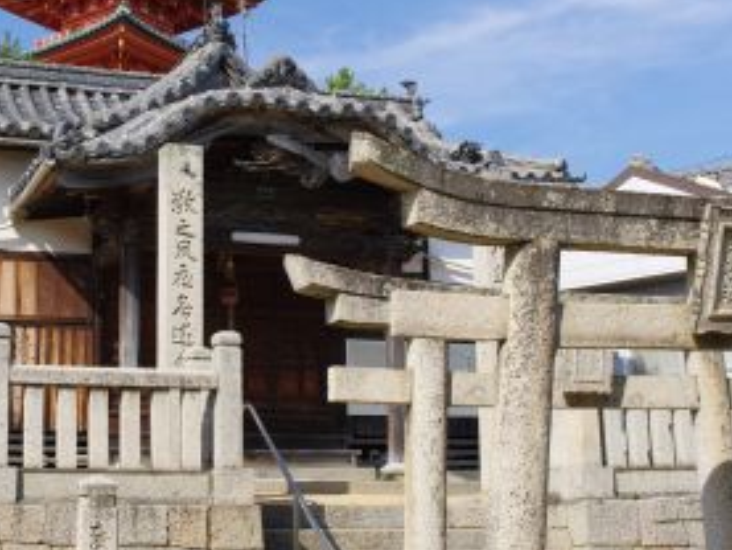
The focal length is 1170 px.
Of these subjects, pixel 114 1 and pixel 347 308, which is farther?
pixel 114 1

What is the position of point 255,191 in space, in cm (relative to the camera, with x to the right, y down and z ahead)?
(-132, -99, 1377)

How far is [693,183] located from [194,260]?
51.5 ft

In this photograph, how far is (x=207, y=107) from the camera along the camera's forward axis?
11576mm

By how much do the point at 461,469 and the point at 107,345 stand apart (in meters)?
4.78

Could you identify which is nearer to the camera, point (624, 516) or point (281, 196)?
point (624, 516)

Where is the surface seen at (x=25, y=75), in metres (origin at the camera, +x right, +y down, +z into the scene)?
(-4.82, -2.84, 16.03)

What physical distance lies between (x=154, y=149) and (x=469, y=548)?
15.8 feet

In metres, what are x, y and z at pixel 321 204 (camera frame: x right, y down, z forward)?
(-0.56, -0.85, 14.23)

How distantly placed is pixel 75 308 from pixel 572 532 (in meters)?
6.48

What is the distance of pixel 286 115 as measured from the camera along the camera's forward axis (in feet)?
40.3

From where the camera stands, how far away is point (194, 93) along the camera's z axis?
1249cm

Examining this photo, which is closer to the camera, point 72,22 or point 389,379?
point 389,379

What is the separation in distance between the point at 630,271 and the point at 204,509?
15749 millimetres

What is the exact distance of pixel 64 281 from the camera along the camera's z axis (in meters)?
14.0

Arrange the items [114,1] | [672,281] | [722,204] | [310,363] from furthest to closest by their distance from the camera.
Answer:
[114,1] → [672,281] → [310,363] → [722,204]

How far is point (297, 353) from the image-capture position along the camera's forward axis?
50.7ft

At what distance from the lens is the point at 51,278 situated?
551 inches

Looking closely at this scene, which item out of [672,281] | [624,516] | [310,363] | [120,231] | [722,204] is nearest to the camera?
[722,204]

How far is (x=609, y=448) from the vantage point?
11.4m

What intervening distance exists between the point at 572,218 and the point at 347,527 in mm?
4480

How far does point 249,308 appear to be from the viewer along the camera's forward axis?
15237 mm

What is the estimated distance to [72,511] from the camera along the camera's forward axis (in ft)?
28.8
